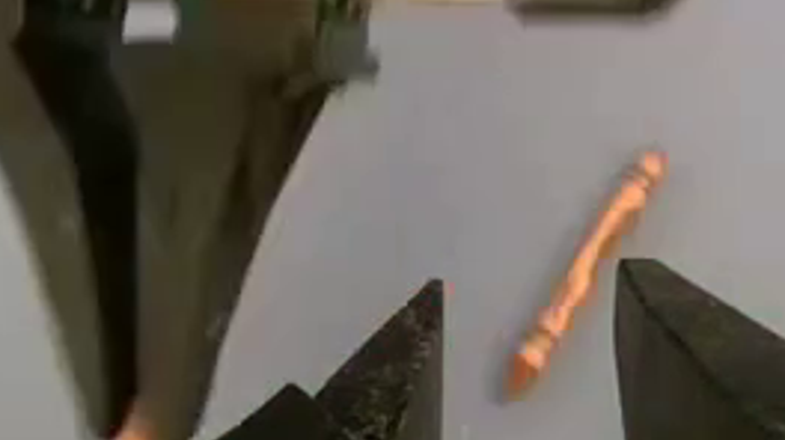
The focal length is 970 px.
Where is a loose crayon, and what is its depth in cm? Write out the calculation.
Location: (581, 277)
Opposite edges: (508, 397), (659, 151)
Span in the image = √((659 - 508)² + (397 - 151)²) = 289 px
Actual span ≈ 9.0 cm
Distance from the camera = focal length · actual span / span in the image = 970 · 9.0 / 289 = 30.2 cm
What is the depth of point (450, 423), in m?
0.272
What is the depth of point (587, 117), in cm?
31.6
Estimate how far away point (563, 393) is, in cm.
27.5
